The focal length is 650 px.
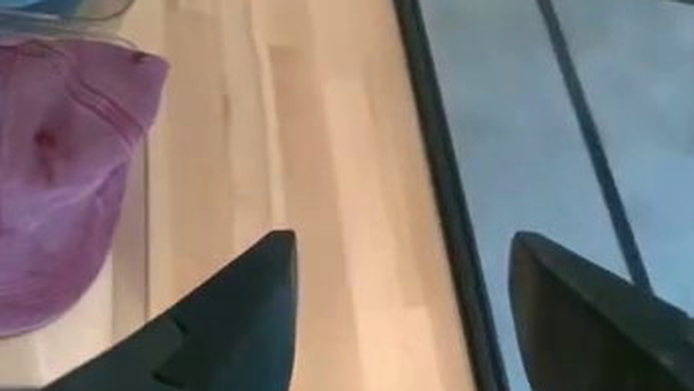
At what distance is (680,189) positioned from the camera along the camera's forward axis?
215.7 cm

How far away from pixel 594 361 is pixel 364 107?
0.536m

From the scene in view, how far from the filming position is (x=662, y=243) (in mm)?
2020

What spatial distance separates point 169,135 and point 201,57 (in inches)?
3.26

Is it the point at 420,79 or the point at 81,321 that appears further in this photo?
the point at 420,79

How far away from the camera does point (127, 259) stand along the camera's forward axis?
1.509 feet

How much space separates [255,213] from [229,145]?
6.1cm

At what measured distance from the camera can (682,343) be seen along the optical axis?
0.231 feet

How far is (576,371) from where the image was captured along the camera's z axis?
0.272ft

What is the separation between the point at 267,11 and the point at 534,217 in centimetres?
138.0

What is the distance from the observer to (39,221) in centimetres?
35.7

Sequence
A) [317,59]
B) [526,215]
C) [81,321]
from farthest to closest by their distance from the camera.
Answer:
[526,215]
[317,59]
[81,321]

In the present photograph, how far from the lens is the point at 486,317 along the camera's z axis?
556 mm

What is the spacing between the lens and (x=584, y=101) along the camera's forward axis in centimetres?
210.8

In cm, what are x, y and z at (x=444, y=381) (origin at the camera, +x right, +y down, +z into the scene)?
(7.7, 14.9, 53.3)

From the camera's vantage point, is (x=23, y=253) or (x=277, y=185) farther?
(x=277, y=185)

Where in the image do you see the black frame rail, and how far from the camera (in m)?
(428, 107), 0.625 m

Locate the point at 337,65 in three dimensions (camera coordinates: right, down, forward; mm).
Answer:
(-9, -123, 612)
